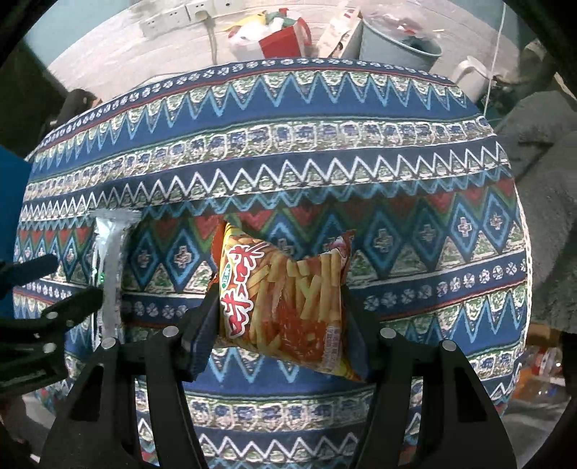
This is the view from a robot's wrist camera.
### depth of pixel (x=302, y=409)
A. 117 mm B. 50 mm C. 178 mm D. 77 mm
A.

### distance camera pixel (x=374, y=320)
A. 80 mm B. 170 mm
A.

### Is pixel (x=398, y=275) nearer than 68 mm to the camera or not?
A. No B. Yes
A.

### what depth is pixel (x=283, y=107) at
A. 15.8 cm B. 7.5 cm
A.

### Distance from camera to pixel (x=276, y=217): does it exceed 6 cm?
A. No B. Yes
B.

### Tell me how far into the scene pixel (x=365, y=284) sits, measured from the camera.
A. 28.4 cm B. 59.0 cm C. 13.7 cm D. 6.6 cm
C.

